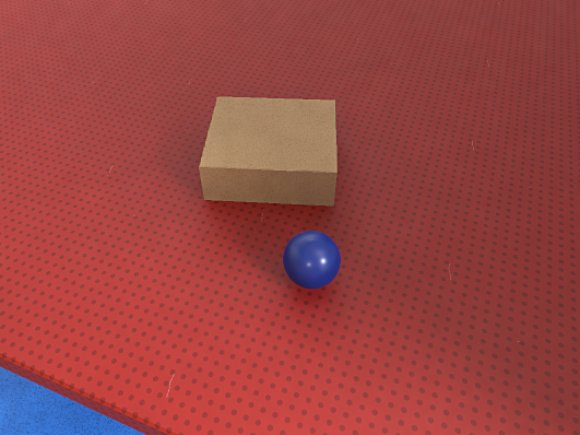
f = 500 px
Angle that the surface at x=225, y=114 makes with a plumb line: 90 deg
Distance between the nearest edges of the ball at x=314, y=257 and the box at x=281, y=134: 5.1 cm
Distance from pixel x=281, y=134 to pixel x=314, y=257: 13.1 cm
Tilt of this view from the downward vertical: 40 deg
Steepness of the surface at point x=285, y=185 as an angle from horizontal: 90 deg
